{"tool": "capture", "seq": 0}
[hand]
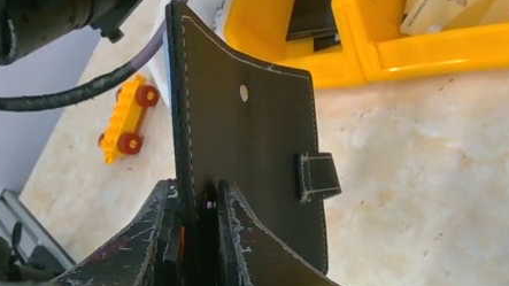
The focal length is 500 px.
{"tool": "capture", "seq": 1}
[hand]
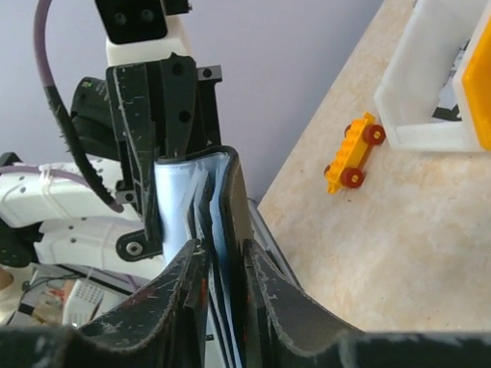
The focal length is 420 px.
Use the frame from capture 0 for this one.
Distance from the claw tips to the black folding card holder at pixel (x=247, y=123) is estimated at 0.035 m.
